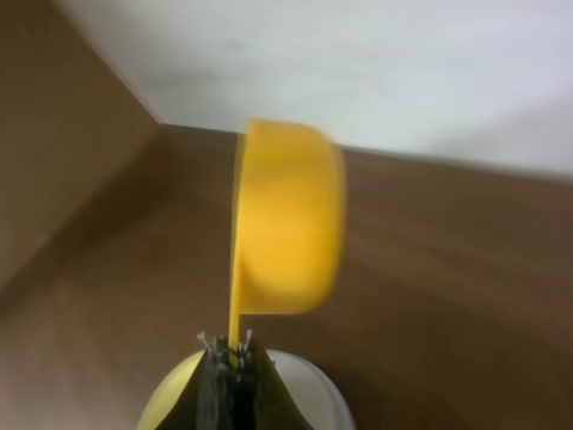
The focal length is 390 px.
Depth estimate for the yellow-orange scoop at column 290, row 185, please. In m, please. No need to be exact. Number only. 0.10
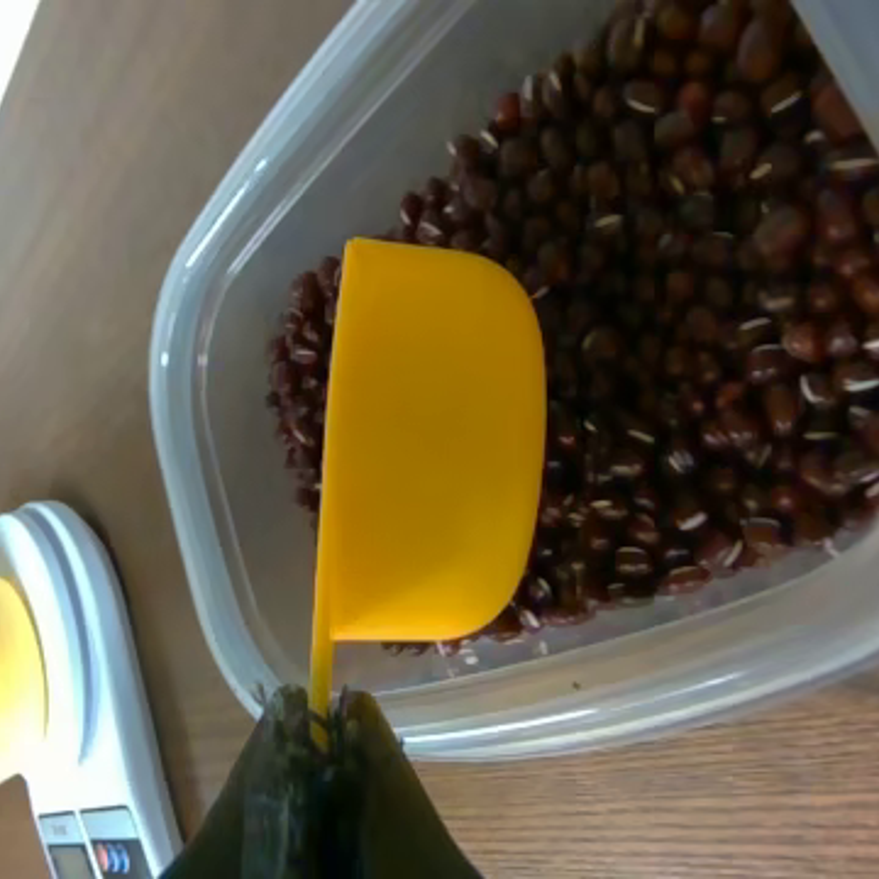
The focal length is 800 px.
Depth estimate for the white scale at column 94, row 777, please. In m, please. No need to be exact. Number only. 0.38
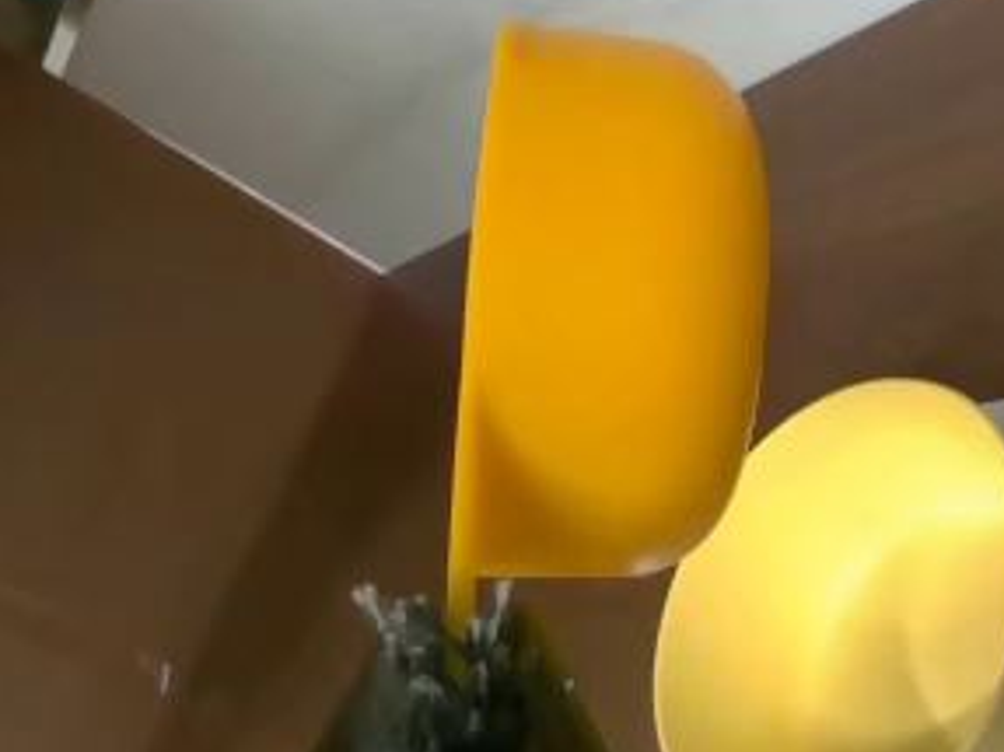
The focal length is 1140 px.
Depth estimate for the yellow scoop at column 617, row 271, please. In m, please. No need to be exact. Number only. 0.10
